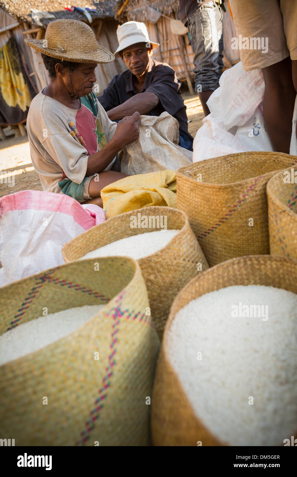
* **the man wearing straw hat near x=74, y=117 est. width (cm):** 51.1
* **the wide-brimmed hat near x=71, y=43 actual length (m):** 0.397
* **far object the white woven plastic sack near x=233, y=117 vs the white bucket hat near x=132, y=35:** white bucket hat
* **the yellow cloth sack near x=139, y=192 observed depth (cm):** 179.4
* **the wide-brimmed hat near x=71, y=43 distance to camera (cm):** 215.7
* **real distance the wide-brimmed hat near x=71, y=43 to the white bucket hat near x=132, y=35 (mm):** 749
